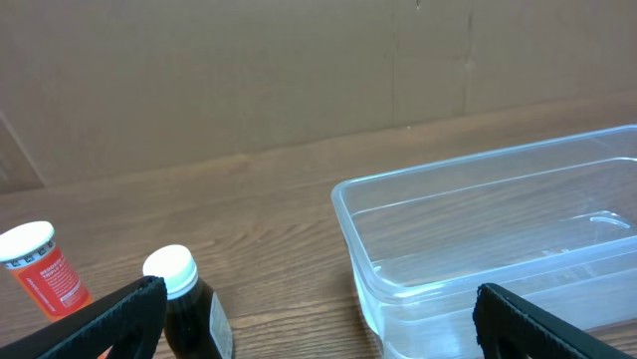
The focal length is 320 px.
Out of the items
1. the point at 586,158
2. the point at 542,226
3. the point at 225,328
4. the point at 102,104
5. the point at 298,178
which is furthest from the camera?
the point at 102,104

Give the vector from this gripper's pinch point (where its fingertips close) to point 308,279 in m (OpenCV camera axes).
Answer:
(-0.011, 0.066, 0.230)

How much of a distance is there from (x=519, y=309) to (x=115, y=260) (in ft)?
1.414

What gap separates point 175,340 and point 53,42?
20.85 inches

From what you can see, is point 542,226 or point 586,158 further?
point 542,226

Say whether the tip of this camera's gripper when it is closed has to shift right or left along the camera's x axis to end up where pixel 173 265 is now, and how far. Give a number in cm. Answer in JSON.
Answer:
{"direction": "left", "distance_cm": 9.0}

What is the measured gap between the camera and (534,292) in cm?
20.0

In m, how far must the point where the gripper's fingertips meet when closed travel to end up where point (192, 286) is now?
0.143

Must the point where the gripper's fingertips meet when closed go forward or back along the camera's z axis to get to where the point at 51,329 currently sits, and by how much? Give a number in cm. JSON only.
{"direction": "back", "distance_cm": 3.3}

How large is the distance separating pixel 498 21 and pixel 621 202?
0.387m

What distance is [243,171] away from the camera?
1.821 ft

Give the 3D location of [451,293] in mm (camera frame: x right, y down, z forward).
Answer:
(75, 65, 184)

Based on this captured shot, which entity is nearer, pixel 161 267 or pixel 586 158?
pixel 161 267

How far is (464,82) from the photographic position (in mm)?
619

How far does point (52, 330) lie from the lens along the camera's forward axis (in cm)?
6.2

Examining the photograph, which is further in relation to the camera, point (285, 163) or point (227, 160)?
point (227, 160)

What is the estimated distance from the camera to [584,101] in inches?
25.06

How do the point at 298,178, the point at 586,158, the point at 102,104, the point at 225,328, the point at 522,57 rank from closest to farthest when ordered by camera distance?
1. the point at 225,328
2. the point at 586,158
3. the point at 298,178
4. the point at 102,104
5. the point at 522,57

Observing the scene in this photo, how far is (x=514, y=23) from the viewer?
582 millimetres

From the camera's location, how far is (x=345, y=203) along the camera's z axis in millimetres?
282

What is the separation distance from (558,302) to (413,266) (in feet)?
0.418

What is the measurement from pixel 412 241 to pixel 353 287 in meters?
0.079

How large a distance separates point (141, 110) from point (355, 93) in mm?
379

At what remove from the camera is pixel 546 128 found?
553mm

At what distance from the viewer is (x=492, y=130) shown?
57.2cm

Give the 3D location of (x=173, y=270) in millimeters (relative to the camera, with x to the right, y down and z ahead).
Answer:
(-90, 56, 199)

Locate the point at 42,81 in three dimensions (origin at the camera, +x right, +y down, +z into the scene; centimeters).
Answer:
(-44.6, -15.9, 51.5)
